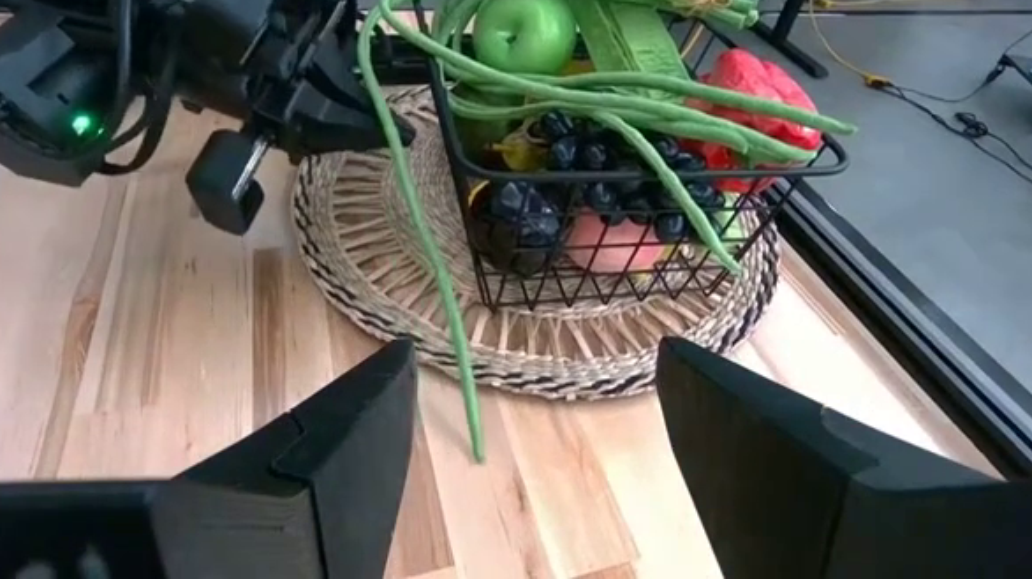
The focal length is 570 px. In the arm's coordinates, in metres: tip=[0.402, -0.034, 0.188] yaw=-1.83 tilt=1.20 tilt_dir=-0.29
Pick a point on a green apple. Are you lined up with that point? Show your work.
Green apple: pixel (525, 18)
Going straight down, the gripper lands: below the image
Error right in the image ≈ 0.018 m
Error up in the image ≈ 0.359 m
Image right, in the arm's axes = (cos(yaw), sin(yaw)) = (cos(-1.83), sin(-1.83)) = (-0.256, -0.967)
Image up, in the arm's axes = (-sin(yaw), cos(yaw)) = (0.967, -0.256)
Move = error right * image right + error up * image up = 0.018 * (-0.256, -0.967) + 0.359 * (0.967, -0.256) = (0.343, -0.109) m
Target = tip + move = (0.402, -0.034) + (0.343, -0.109) = (0.745, -0.143) m
Distance to move = sqrt(0.343^2 + (-0.109)^2) = 0.360 m
Lined up (within 0.02 m)? 0.360 >= 0.02, so no
